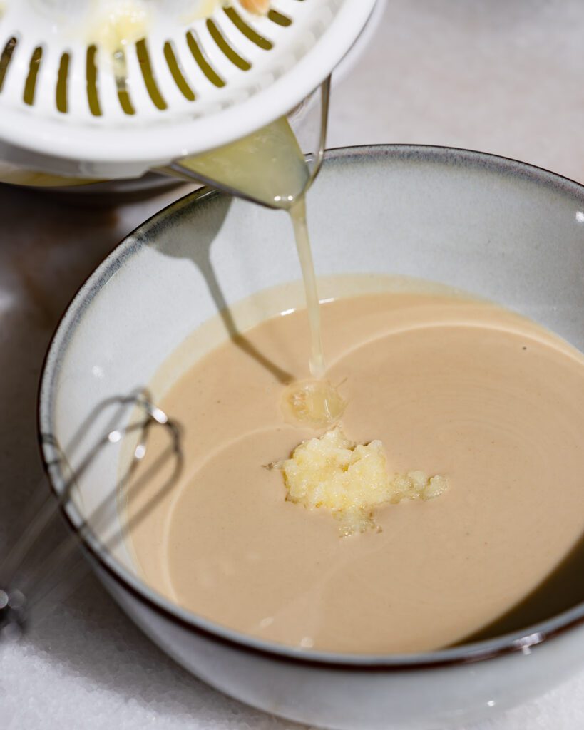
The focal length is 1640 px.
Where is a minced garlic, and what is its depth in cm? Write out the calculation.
Location: (350, 480)
Opposite edges: (274, 465), (439, 494)
Apparent size = √((439 − 274)² + (494 − 465)²) = 168 px
True size ≈ 5.3 cm
Distance = focal length × true size / apparent size = 1640 × 5.3 / 168 = 51.7 cm
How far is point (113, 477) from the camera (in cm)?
52.0
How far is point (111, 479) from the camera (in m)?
0.518
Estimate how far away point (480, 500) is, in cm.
51.7
